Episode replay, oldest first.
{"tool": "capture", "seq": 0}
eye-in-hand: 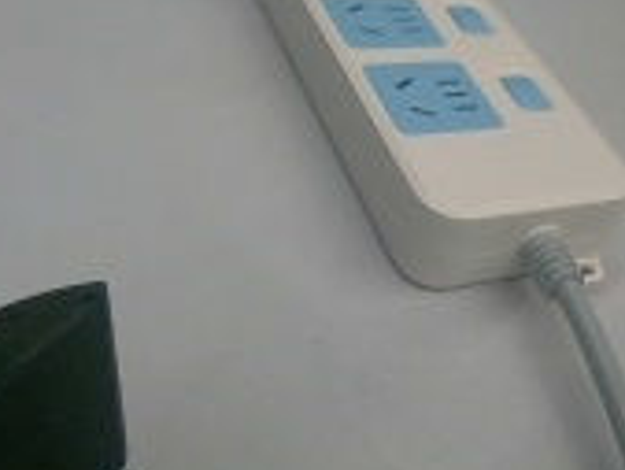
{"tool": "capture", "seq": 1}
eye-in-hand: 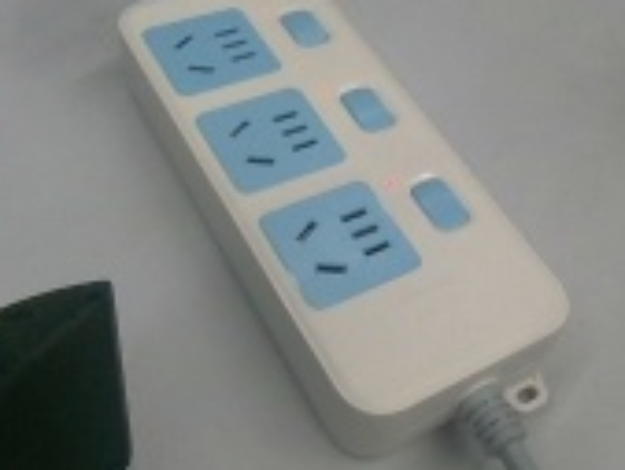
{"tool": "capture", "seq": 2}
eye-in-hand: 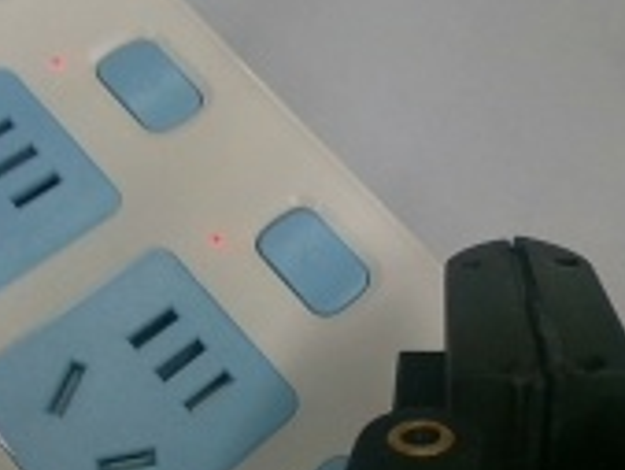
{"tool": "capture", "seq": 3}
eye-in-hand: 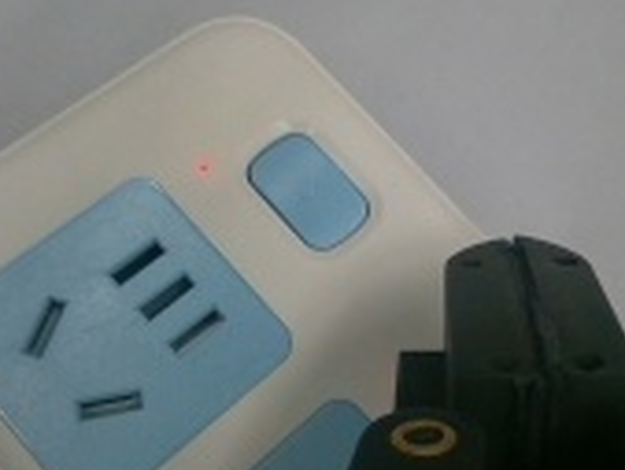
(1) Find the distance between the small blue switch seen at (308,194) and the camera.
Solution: 121 mm
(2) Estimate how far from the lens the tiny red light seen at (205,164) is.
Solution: 123 mm
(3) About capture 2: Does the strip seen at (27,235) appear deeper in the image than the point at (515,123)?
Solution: no
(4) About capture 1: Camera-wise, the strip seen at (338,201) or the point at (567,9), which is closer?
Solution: the strip seen at (338,201)
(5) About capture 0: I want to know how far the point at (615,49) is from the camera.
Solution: 335 mm
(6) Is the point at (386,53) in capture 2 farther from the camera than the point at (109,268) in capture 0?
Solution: no
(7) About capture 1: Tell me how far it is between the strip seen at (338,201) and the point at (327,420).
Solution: 61 mm
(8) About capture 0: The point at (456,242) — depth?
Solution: 206 mm
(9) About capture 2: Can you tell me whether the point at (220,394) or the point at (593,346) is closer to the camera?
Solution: the point at (593,346)
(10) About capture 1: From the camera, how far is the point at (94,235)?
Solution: 255 mm
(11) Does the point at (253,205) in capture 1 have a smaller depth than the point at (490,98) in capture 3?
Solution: no
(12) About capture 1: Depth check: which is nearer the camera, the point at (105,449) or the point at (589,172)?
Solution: the point at (105,449)
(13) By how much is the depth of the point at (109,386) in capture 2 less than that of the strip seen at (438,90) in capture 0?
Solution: 118 mm
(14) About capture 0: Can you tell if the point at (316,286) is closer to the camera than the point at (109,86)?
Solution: yes
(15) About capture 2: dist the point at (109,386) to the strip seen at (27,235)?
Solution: 28 mm
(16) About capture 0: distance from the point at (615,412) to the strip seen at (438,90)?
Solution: 108 mm
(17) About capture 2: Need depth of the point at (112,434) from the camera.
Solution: 117 mm
